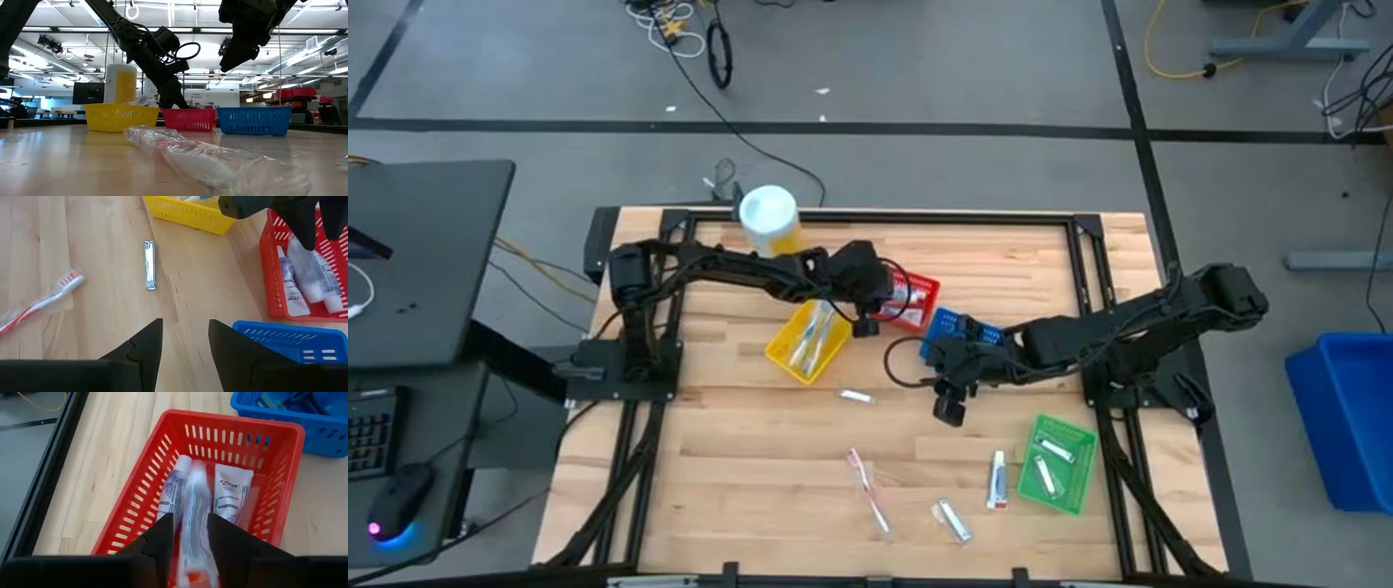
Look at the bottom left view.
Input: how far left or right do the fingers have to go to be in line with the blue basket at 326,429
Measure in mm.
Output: right by 97 mm
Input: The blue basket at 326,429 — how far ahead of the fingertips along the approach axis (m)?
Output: 0.035 m
